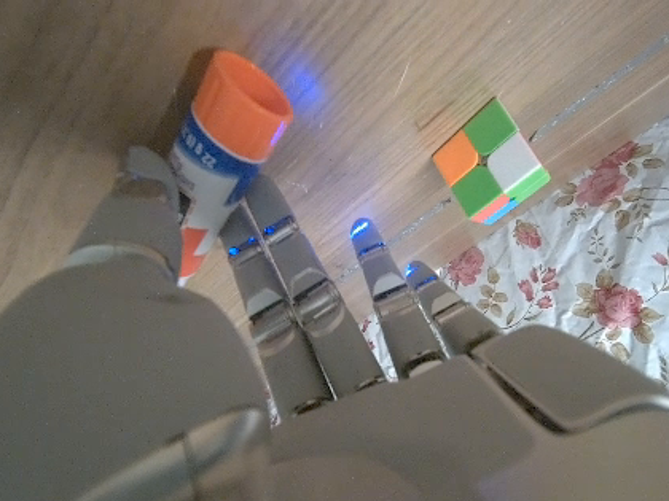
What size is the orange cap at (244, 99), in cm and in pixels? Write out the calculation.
True span ≈ 2.6 cm
Opposite edges: (217, 141), (263, 72)
Apparent span = √((263 - 217)² + (141 - 72)²) = 83 px
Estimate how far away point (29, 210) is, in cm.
12.6
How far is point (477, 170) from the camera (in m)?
0.223
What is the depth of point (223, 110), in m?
0.103
